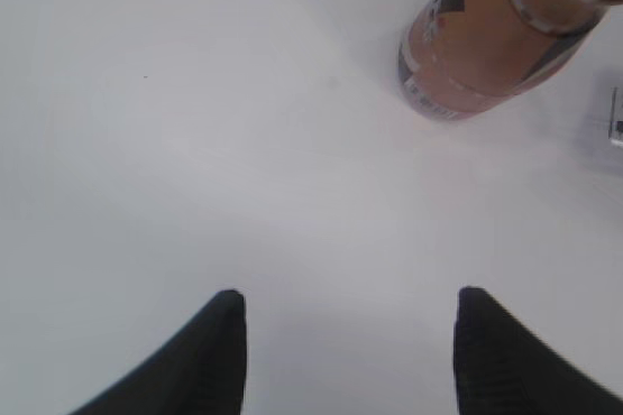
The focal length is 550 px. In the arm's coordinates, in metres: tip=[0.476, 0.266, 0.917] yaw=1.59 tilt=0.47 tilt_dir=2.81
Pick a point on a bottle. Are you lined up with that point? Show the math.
Bottle: pixel (519, 8)
Going straight down, the gripper lands at: (294, 272)
Error right in the picture ≈ 0.061 m
Error up in the picture ≈ 0.093 m
Picture right, in the arm's axes = (cos(yaw), sin(yaw)) = (cos(1.59), sin(1.59)) = (-0.019, 1.000)
Picture up, in the arm's axes = (-sin(yaw), cos(yaw)) = (-1.000, -0.019)
Move = error right × picture right + error up × picture up = 0.061 × (-0.019, 1.000) + 0.093 × (-1.000, -0.019) = (-0.094, 0.059) m
Target = tip + move = (0.476, 0.266) + (-0.094, 0.059) = (0.382, 0.325) m
Length of the move = √((-0.094)² + 0.059²) = 0.111 m
Lined up (within 0.02 m)? 0.111 ≥ 0.02, so no
